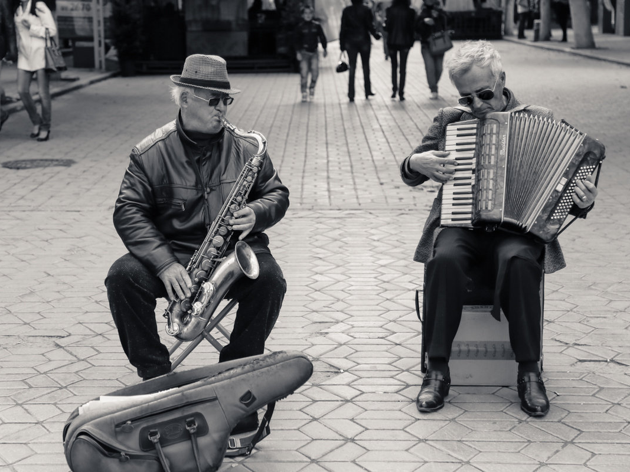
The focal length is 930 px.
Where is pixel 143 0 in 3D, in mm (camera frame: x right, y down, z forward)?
(-4426, -6097, 24067)

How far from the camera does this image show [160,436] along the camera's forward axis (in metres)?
3.14

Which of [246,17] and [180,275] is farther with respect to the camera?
[246,17]

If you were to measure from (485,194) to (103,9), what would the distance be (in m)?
20.3

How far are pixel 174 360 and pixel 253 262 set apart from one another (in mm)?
674

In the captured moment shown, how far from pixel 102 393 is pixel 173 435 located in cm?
103

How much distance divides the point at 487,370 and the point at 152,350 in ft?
4.80

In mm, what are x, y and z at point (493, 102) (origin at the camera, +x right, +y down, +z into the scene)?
(770, -576, 4023)

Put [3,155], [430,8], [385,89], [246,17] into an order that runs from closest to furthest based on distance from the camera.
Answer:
[3,155], [430,8], [385,89], [246,17]

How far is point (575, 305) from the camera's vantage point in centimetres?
526

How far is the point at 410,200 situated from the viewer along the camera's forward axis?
317 inches

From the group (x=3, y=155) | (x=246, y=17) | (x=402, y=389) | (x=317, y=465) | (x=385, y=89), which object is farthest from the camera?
(x=246, y=17)

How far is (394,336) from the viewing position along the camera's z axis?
4.81 m

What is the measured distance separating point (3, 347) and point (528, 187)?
268 cm

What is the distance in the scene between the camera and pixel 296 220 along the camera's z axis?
737 centimetres

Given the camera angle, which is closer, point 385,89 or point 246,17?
point 385,89

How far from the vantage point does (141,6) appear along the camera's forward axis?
22.5m

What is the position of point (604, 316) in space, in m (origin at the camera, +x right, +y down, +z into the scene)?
(1.57, 0.44, 5.06)

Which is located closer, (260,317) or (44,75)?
(260,317)

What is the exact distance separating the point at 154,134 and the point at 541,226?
1.68 metres

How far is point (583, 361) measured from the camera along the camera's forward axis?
4415mm

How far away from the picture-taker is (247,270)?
370 centimetres

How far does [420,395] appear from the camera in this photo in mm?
3903
